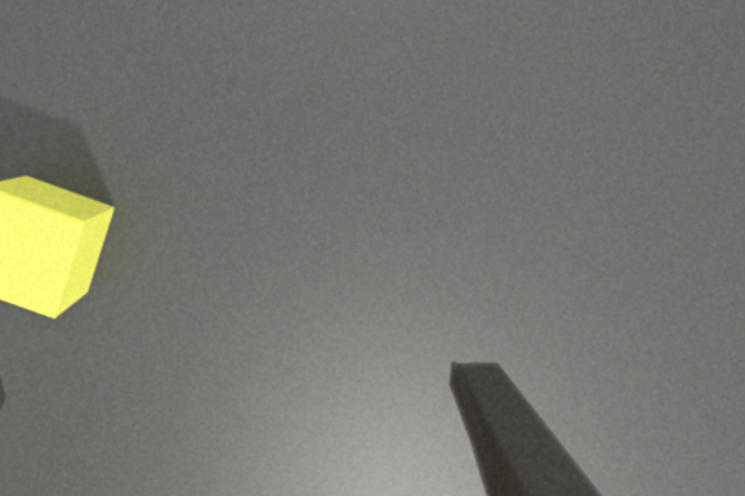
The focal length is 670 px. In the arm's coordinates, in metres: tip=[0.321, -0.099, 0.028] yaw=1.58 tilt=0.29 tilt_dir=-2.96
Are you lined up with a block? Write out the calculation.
Block: at (34, 244)
Where the gripper would land: (264, 264)
Gap right in the image ~ -0.057 m
Gap up in the image ~ 0.013 m
Image right, in the arm's axes = (cos(yaw), sin(yaw)) = (cos(1.58), sin(1.58)) = (-0.009, 1.000)
Image up, in the arm's axes = (-sin(yaw), cos(yaw)) = (-1.000, -0.009)
Move = gap right * image right + gap up * image up = -0.057 * (-0.009, 1.000) + 0.013 * (-1.000, -0.009) = (-0.012, -0.057) m
Target = tip + move = (0.321, -0.099) + (-0.012, -0.057) = (0.309, -0.156) m
Length of the move = sqrt((-0.012)**2 + (-0.057)**2) = 0.058 m
Lined up (within 0.02 m)? 0.058 >= 0.02, so no
